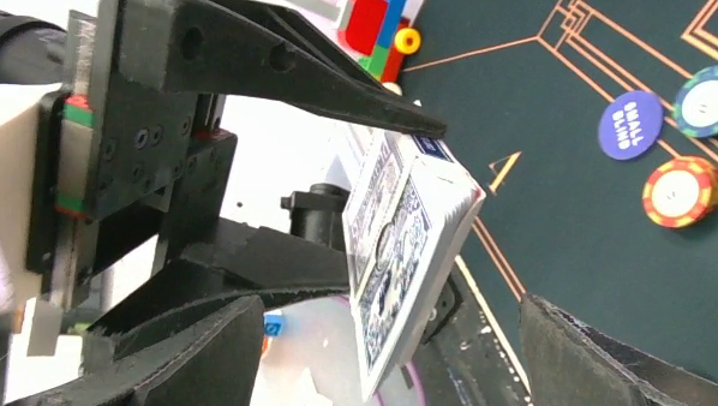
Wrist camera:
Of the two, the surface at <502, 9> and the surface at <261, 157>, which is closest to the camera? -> the surface at <502, 9>
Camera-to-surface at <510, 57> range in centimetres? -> roughly 47.0 centimetres
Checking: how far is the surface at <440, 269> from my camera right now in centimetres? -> roughly 13.8 centimetres
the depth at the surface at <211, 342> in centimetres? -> roughly 10.6 centimetres
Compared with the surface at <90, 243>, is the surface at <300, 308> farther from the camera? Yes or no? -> yes
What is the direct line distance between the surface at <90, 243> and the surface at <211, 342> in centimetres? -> roughly 6.4 centimetres
